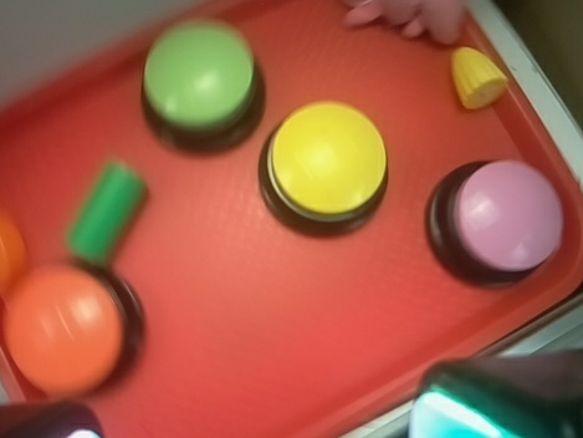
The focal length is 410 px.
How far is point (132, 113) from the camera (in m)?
0.33
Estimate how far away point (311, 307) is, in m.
0.31
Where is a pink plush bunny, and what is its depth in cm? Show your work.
Location: (441, 5)
Endpoints: (349, 9), (464, 9)
Span in the image = 464 − 349 = 115 px
True span ≈ 9.1 cm
Distance = focal length × true span / span in the image = 410 × 9.1 / 115 = 32.4 cm
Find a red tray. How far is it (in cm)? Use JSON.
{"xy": [286, 336], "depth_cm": 30.9}
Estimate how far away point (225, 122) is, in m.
0.30
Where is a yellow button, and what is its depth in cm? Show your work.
Location: (328, 158)
Endpoints: (269, 160), (385, 160)
Span in the image = 385 − 269 = 116 px
True span ≈ 8.2 cm
Distance = focal length × true span / span in the image = 410 × 8.2 / 116 = 29.0 cm
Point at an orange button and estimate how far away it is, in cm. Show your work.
Location: (62, 317)
Endpoints: (15, 360), (113, 298)
Span in the image = √((113 − 15)² + (360 − 298)²) = 116 px
True span ≈ 8.1 cm
Distance = focal length × true span / span in the image = 410 × 8.1 / 116 = 28.6 cm
